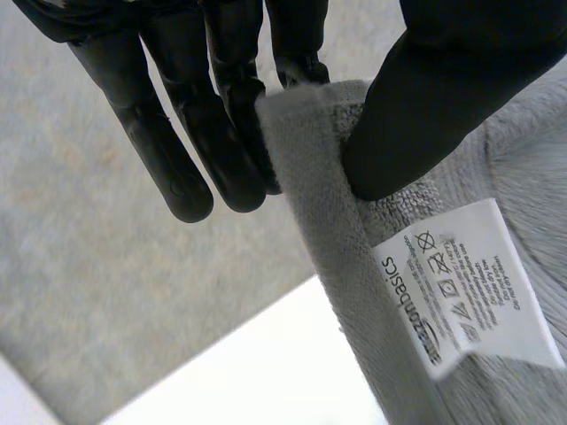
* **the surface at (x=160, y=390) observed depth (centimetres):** 64.6
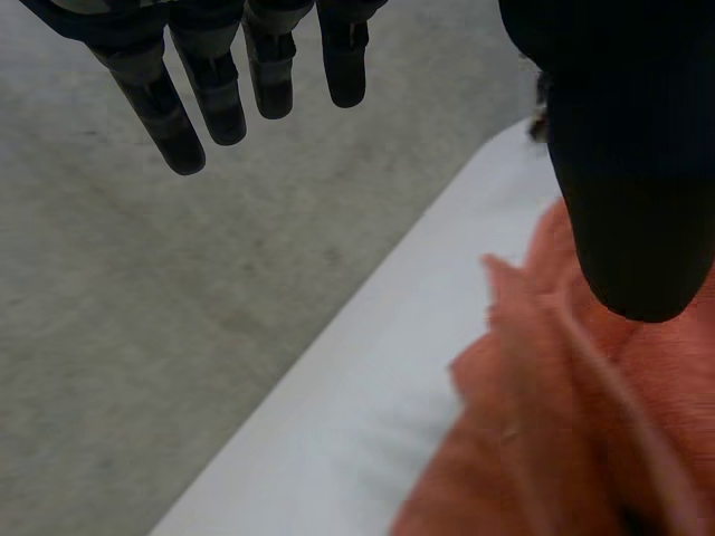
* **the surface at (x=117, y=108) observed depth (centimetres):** 60.0
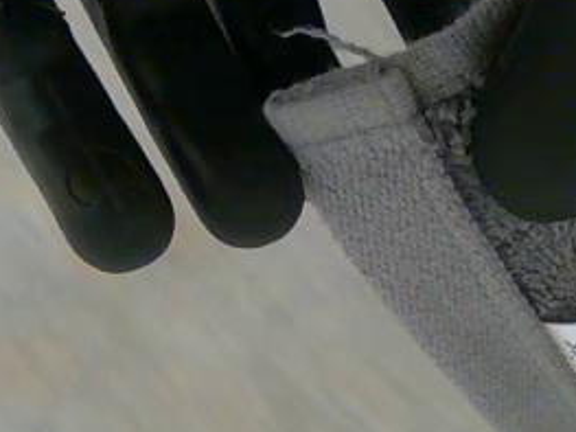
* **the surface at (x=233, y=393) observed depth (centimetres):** 58.0
